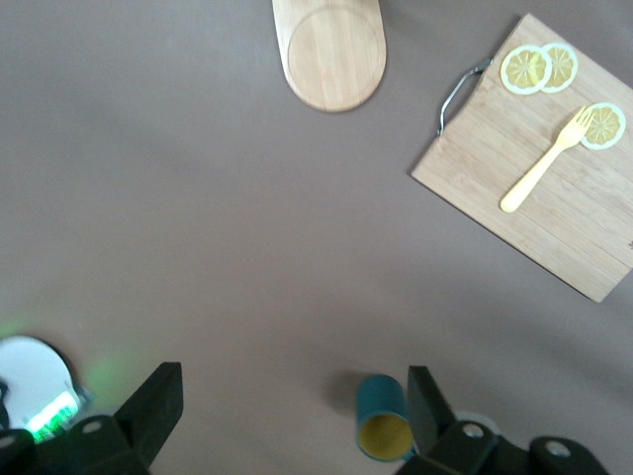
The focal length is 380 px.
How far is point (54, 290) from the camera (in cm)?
61.7
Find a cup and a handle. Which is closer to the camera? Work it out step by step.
Cup: at (383, 430), depth ≈ 56.9 cm
Handle: at (515, 197), depth ≈ 51.2 cm
Compare the depths: 51.2 < 56.9
Closer: handle
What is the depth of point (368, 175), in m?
0.542
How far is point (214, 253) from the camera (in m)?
0.584
